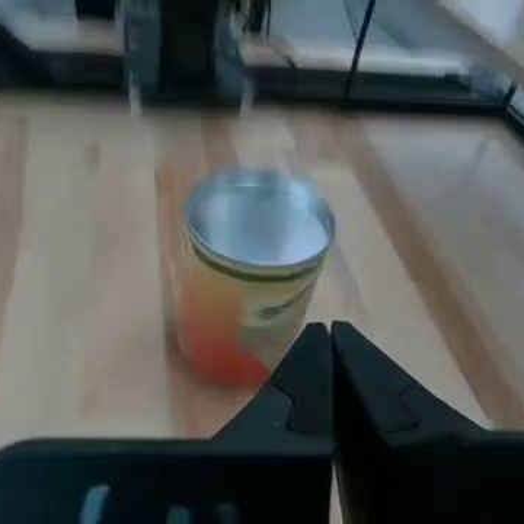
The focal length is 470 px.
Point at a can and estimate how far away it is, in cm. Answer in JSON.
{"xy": [259, 223], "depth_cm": 21.0}
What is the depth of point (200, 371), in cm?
25.9
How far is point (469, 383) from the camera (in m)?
0.284
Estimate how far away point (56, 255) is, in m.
0.303
